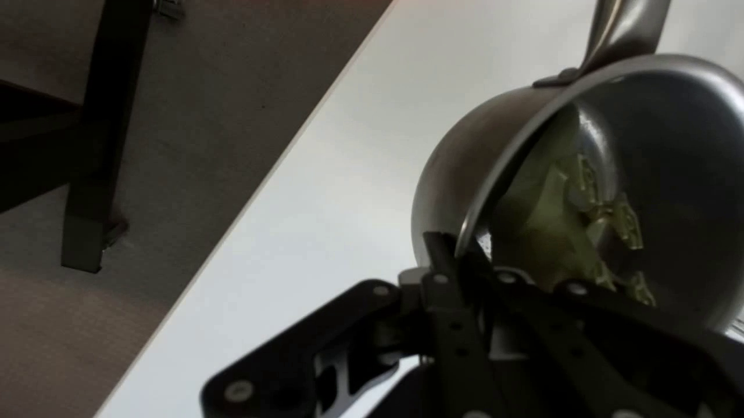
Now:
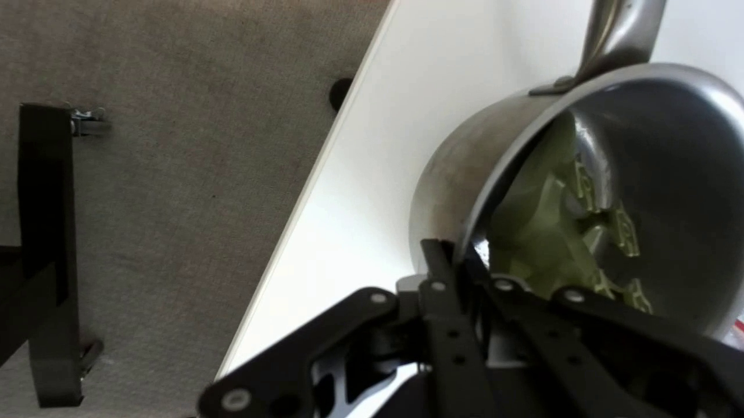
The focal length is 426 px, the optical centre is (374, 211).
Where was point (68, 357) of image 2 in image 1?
[98, 223]
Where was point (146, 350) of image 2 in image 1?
[166, 242]
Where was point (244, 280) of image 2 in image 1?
hidden
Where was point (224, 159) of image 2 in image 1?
[281, 73]
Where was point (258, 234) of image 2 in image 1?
hidden
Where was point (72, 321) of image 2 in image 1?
[109, 190]
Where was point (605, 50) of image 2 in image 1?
moved
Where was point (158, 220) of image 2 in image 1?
[207, 117]
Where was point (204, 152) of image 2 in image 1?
[265, 61]
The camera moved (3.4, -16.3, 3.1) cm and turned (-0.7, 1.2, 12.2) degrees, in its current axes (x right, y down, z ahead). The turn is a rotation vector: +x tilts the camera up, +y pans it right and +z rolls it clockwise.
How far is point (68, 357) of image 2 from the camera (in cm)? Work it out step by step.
In image 1: (98, 223)
Lens distortion: small
Without the rotation = (98, 223) rotated by (0.7, -1.2, -12.2) degrees = (94, 278)
Shift in y = 278 - 357 = -79 px
Pixels from centre = 278 - 211 = 67 px
Depth = (focal length * move down - pixels from centre * move ahead) / shift = (426 * (-16.3) - 67 * 3.1) / (-79) = (-6943.8 - 207.7) / (-79) = -7151.5 / (-79) = 90.5 cm
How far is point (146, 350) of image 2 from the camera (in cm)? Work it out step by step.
In image 1: (166, 242)
Lens distortion: small
Without the rotation = (166, 242) rotated by (0.7, -1.2, -12.2) degrees = (166, 282)
Shift in y = 282 - 350 = -68 px
Pixels from centre = 282 - 211 = 71 px
Depth = (focal length * move down - pixels from centre * move ahead) / shift = (426 * (-16.3) - 71 * 3.1) / (-68) = (-6943.8 - 220.1) / (-68) = -7163.9 / (-68) = 105.4 cm
